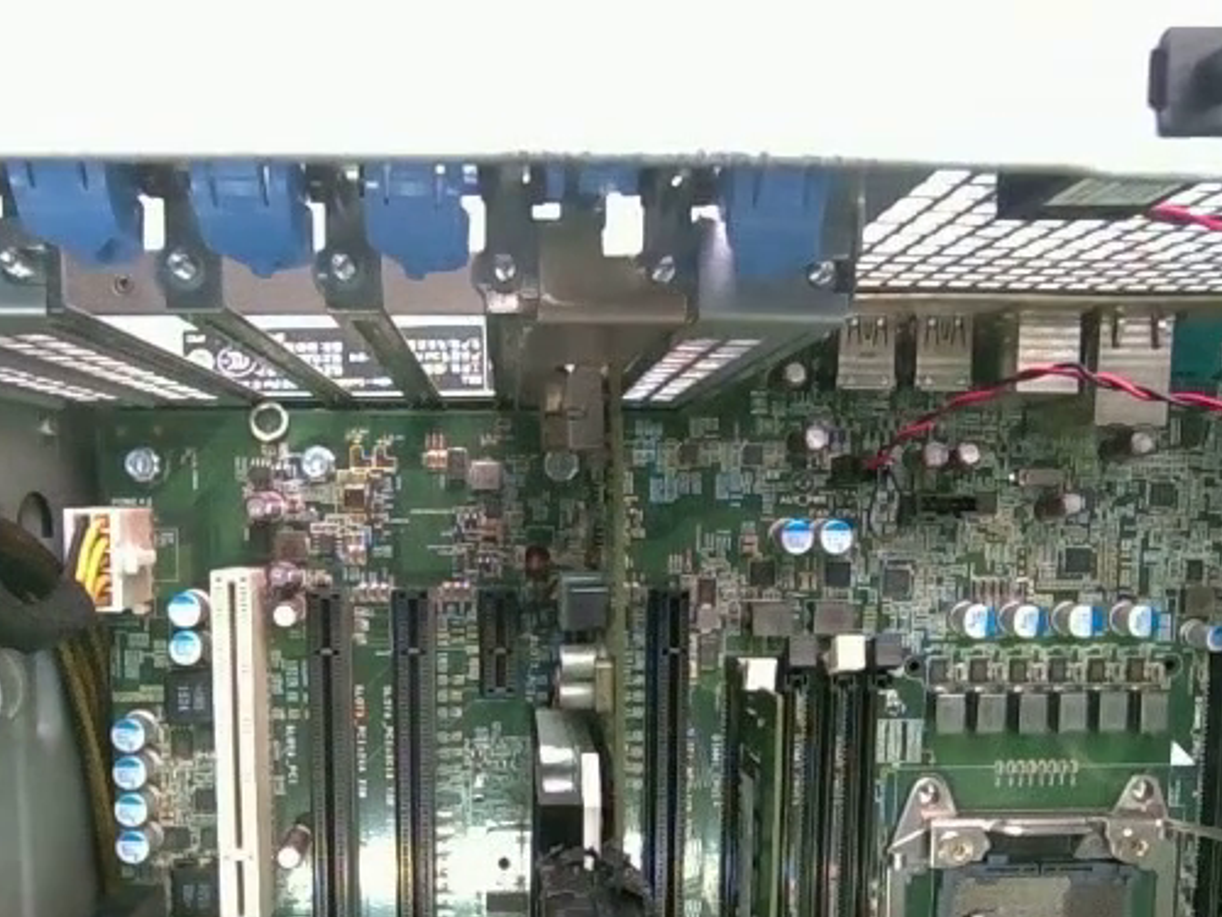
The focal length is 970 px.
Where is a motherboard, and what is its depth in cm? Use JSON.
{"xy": [883, 671], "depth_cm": 22.5}
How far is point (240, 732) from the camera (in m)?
0.223
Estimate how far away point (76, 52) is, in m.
0.078
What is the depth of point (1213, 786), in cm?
24.3
